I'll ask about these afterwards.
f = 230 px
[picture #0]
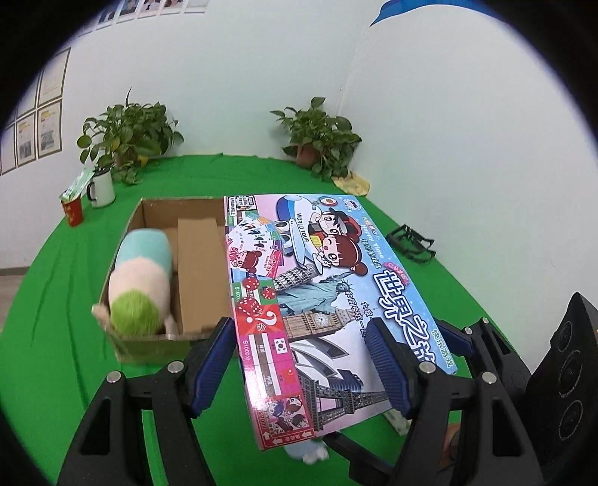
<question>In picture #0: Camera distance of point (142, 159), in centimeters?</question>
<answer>77.0 cm.</answer>
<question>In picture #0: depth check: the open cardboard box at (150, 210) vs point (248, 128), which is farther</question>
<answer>Point (248, 128).</answer>
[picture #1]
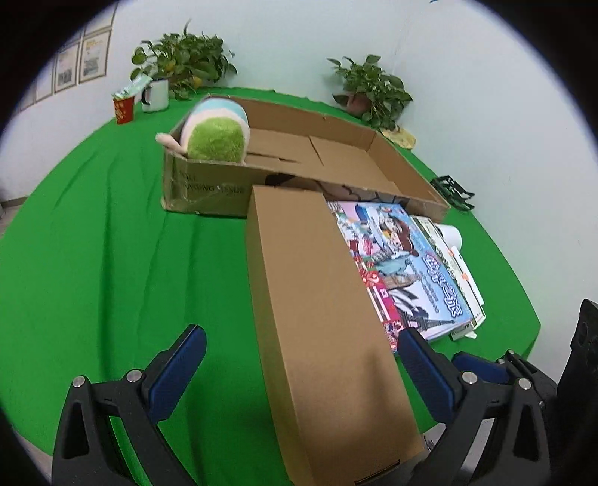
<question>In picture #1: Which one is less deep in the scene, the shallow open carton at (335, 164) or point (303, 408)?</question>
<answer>Point (303, 408).</answer>
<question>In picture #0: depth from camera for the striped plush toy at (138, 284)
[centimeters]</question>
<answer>22.6 cm.</answer>
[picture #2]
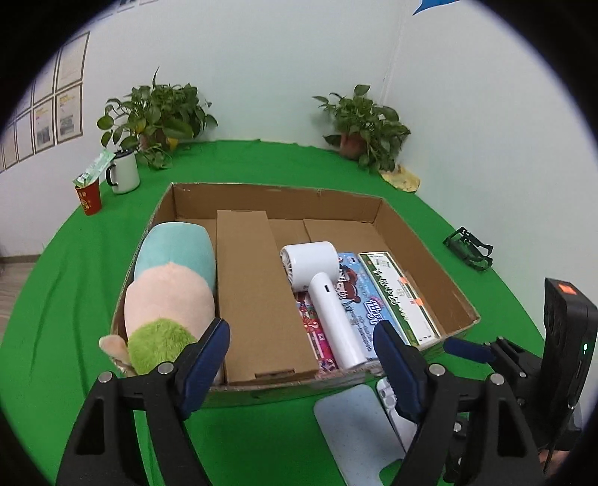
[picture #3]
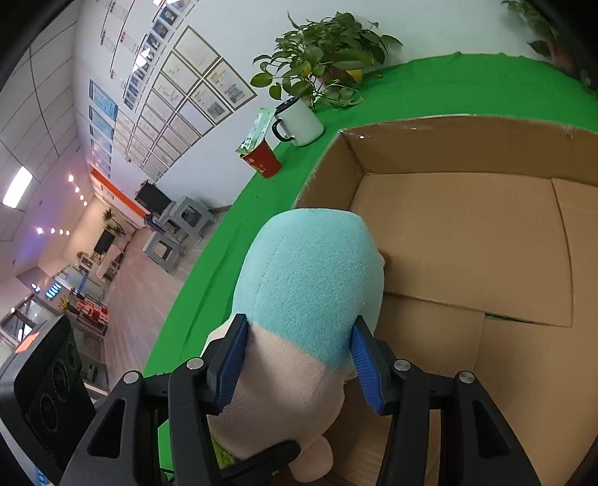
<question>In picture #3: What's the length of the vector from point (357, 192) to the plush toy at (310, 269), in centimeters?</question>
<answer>18.1 cm.</answer>
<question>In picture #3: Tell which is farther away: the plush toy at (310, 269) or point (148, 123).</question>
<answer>Point (148, 123).</answer>
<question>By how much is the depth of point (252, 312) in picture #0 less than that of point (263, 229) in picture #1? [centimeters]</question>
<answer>7.8 cm.</answer>
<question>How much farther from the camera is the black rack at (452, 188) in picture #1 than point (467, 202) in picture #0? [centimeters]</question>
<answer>8.6 cm.</answer>
